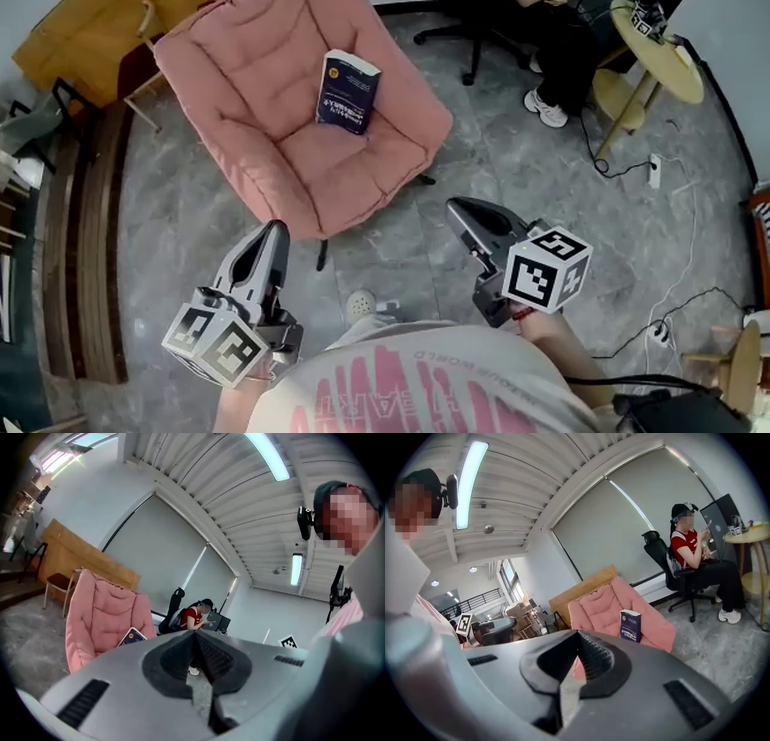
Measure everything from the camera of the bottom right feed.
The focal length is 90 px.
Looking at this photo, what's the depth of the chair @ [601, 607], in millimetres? 842 millimetres or so.
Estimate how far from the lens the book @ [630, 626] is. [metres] Close to 0.585 metres.
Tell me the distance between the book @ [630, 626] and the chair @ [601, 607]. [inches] Approximately 12.3 inches.
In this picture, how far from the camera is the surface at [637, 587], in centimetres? About 144.8 centimetres.
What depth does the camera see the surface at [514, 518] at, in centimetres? Somewhere near 146.6 centimetres.
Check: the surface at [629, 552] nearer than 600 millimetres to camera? no
